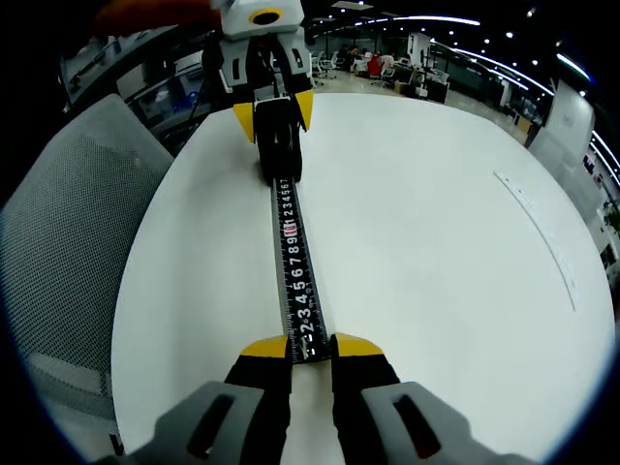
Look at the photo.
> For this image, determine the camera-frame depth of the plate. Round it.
can't see any plate
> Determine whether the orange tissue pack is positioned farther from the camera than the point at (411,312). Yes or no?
orange tissue pack not visible
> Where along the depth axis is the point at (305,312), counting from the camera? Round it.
0.12 m
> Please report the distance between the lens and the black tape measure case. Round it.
0.19 m
